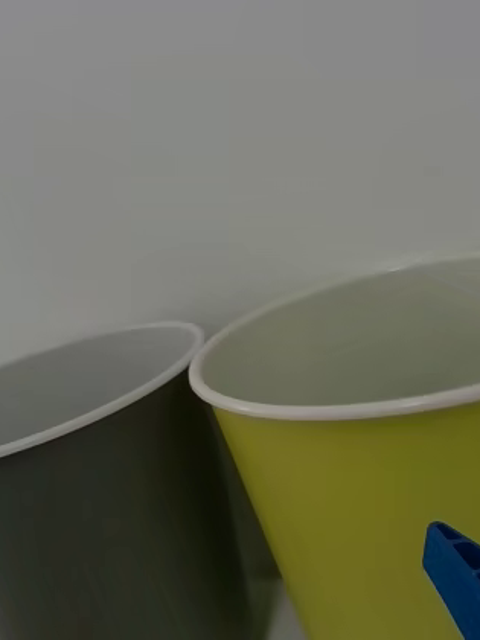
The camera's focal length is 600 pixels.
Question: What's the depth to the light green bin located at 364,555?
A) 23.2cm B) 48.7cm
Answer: A) 23.2cm

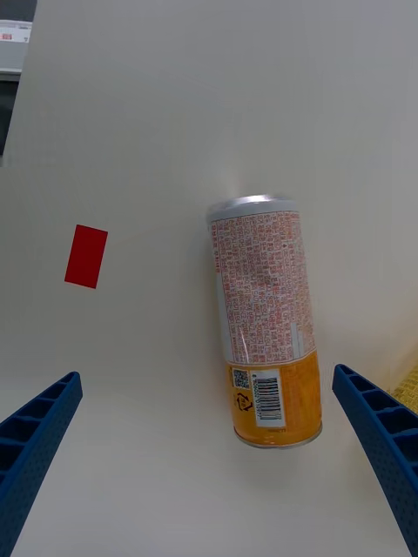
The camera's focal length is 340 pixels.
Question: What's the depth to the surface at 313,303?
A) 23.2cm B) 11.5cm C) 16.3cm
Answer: A) 23.2cm

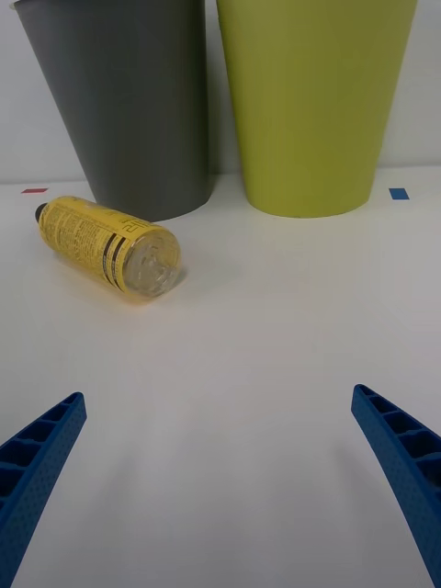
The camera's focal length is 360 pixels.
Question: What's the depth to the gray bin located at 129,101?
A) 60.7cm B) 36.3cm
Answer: B) 36.3cm

